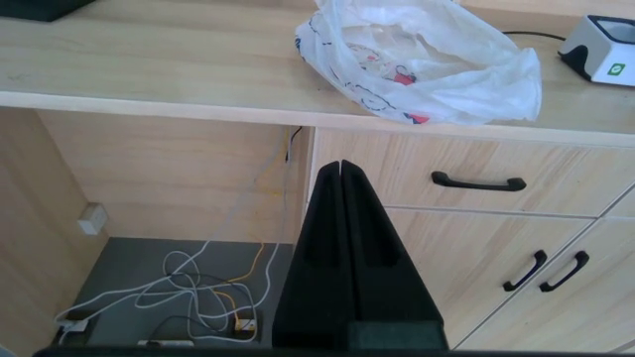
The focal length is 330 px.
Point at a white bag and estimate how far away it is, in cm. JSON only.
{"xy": [413, 58], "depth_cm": 47.7}
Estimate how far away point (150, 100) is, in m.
0.346
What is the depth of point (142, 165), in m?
0.999
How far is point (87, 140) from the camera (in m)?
0.930
